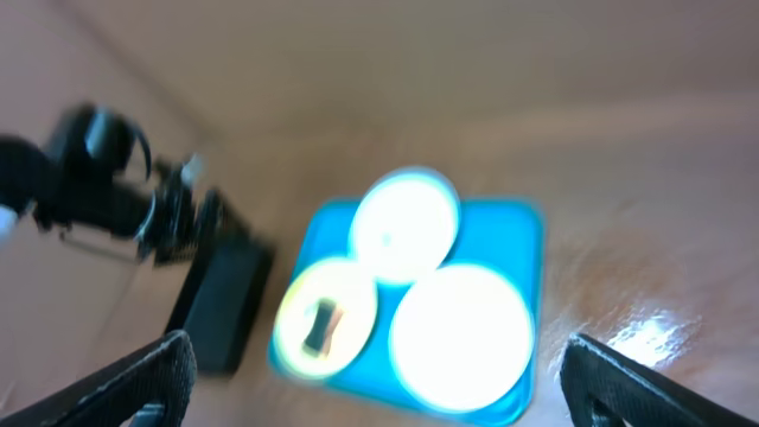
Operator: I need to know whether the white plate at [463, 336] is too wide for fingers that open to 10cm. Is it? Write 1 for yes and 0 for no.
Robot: 1
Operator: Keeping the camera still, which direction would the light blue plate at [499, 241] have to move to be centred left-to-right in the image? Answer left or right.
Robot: Left.
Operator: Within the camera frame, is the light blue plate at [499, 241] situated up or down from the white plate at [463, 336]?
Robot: Up.
